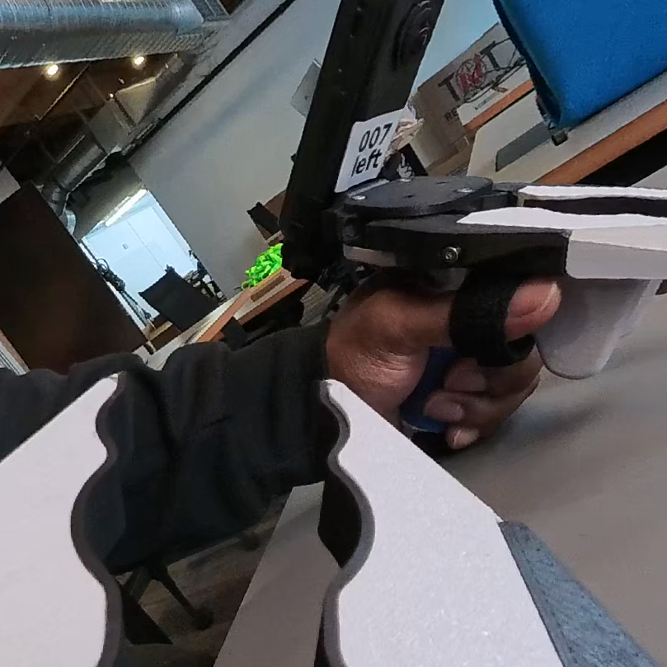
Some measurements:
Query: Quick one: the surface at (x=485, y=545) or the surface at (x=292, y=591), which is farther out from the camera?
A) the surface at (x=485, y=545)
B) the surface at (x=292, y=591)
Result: B) the surface at (x=292, y=591)
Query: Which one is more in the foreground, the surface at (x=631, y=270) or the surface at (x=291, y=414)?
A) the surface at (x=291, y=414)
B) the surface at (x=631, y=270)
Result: B) the surface at (x=631, y=270)
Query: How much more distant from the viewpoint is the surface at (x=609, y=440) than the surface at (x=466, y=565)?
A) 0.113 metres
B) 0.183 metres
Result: B) 0.183 metres
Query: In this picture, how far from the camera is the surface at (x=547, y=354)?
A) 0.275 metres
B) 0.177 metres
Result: A) 0.275 metres
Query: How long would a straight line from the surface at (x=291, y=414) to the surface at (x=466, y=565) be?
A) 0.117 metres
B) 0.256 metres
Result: B) 0.256 metres
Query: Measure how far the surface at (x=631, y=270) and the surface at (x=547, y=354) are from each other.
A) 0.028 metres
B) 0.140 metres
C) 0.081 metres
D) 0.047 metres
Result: D) 0.047 metres
